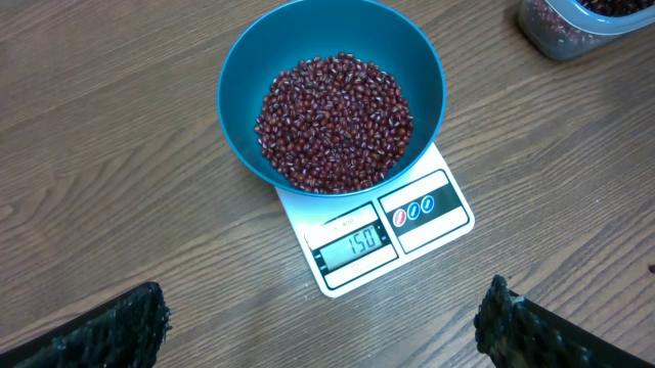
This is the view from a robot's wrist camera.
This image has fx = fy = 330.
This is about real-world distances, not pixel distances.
What's the length of the vector from the point at x=144, y=260 to the point at x=614, y=44?
It's about 21.3 inches.
What's the length of the vector from the point at x=53, y=150 to the point at x=632, y=200?
It's about 23.0 inches.
What's the length of the vector from the point at x=154, y=247 to the point at x=244, y=223?
It's about 3.5 inches.
